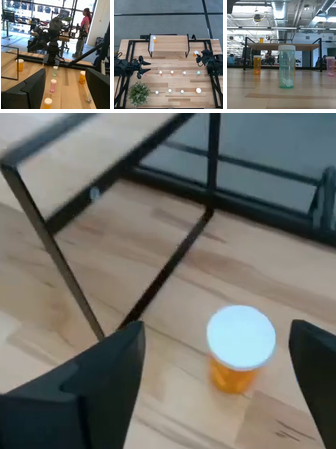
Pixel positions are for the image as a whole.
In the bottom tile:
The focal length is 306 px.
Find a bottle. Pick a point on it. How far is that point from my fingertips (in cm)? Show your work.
Where the fingertips would meet: at (221, 333), depth ≈ 10.9 cm
Bottle: at (240, 349), depth ≈ 19.3 cm
Forward = object depth - fingertip depth = 19.3 - 10.9 = 8.4 cm
Right of the fingertips ≈ 2.0 cm
Down from the fingertips ≈ 2.4 cm
Total distance = sqrt(forward^2 + right^2 + down^2) = sqrt(8.4^2 + 2.0^2 + 2.4^2) = 9.0 cm
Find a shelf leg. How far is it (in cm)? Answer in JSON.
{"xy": [54, 252], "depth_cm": 16.6}
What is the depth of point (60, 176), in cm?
16.8
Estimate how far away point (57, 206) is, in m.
0.154
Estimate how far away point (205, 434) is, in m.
0.223
